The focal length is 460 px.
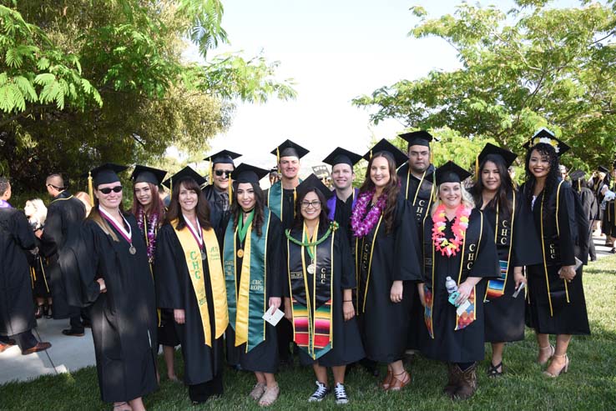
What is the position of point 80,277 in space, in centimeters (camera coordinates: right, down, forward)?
(-160, 50, 321)

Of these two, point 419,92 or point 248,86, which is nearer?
point 248,86

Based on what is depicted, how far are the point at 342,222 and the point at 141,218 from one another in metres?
1.80

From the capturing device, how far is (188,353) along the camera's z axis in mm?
3600

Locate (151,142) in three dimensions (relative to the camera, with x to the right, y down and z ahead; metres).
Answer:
(-3.77, -1.51, 11.00)

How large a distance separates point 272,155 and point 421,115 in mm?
7198

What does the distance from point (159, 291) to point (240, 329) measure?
2.36ft

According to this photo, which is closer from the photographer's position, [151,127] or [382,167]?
[382,167]

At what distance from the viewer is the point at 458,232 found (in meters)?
3.53

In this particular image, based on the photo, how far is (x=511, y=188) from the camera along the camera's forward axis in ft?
12.8

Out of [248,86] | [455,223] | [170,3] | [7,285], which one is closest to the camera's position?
[455,223]

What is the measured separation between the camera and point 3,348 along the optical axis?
5.13m

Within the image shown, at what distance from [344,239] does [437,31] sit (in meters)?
8.89

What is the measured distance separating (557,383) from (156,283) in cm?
343

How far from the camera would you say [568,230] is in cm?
377

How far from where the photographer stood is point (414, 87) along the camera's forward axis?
10.7m

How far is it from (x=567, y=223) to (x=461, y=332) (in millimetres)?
1289

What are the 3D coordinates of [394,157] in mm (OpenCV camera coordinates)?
(770, -424, 4070)

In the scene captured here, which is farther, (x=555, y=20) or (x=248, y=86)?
(x=555, y=20)

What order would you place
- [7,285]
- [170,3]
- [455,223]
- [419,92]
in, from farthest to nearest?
[419,92] → [170,3] → [7,285] → [455,223]

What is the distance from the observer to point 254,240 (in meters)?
3.73

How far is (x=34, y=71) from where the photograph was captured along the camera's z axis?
17.4ft

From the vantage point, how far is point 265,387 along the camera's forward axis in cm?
386
